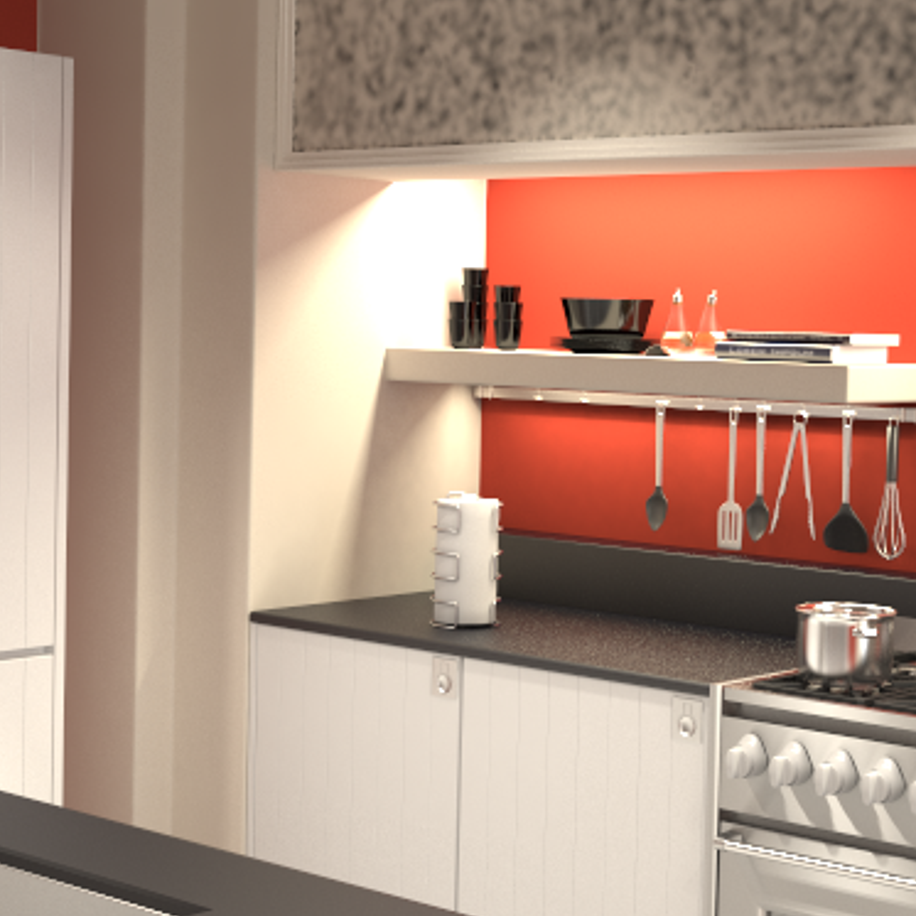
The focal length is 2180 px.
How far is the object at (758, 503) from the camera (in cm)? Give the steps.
Edges: (758, 409), (757, 541)
True span: about 31.6 cm
Span in the image = sqrt((758 - 757)^2 + (541 - 409)^2) = 132 px
Depth = focal length * true span / span in the image = 2180 * 31.6 / 132 = 521.9 cm
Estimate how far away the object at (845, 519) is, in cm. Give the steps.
Edges: (844, 415), (863, 554)
True span: about 32.5 cm
Span in the image = sqrt((863 - 844)^2 + (554 - 415)^2) = 140 px
Depth = focal length * true span / span in the image = 2180 * 32.5 / 140 = 506.1 cm
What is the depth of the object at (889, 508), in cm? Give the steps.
Edges: (889, 422), (888, 560)
True span: about 31.5 cm
Span in the image = sqrt((889 - 888)^2 + (560 - 422)^2) = 138 px
Depth = focal length * true span / span in the image = 2180 * 31.5 / 138 = 497.6 cm
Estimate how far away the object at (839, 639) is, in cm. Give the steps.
Edges: (796, 644), (892, 644)
True span: about 19.1 cm
Span in the image = 892 - 796 = 96 px
Depth = focal length * true span / span in the image = 2180 * 19.1 / 96 = 433.7 cm
